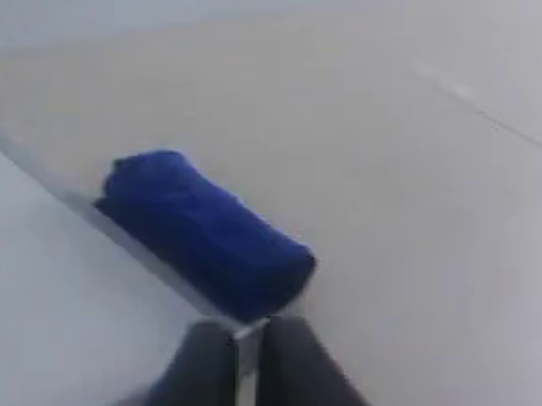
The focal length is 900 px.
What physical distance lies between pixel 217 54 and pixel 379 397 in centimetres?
46.4

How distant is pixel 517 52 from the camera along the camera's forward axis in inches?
41.82

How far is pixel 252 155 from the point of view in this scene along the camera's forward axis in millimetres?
731

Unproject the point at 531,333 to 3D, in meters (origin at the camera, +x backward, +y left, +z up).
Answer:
(-0.601, -0.171, -0.085)

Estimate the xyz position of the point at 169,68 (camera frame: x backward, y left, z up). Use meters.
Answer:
(-0.837, 0.094, 0.125)

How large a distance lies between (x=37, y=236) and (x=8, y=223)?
2.3 cm

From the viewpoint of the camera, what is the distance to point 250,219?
59.6 centimetres

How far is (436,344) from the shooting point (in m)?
0.570

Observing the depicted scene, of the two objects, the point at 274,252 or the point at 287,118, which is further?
the point at 287,118

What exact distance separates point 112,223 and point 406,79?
42.4 cm

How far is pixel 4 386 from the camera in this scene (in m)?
0.473

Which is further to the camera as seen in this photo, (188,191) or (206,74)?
(206,74)

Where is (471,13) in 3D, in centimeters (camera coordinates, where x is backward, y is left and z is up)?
(-114.9, -25.3, 24.0)

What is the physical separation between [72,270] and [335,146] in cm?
29.0

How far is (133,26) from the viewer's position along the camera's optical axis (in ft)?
2.900

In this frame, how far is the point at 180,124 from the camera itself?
0.751 metres

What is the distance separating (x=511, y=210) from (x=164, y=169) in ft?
0.963

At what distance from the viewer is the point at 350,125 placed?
812mm

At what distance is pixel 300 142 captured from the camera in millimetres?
766

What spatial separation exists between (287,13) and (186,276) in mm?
523

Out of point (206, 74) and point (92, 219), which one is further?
point (206, 74)
